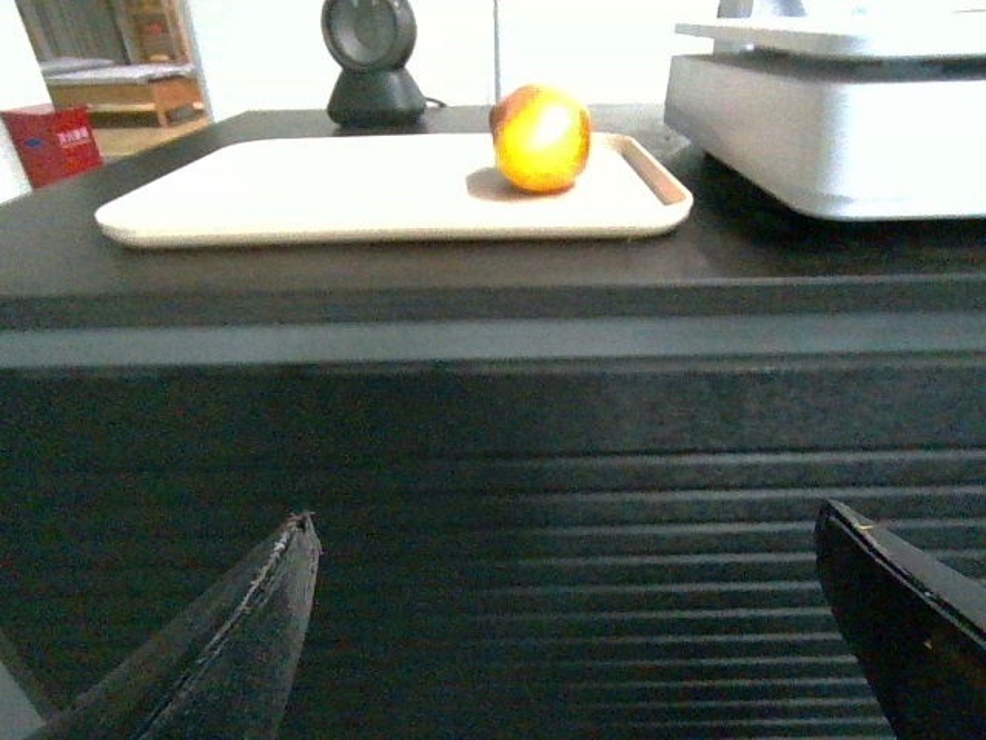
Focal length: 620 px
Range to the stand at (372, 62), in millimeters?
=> Estimated at 612 millimeters.
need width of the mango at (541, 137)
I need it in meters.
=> About 0.058 meters across.
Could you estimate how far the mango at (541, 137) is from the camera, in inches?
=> I'd say 13.6 inches.
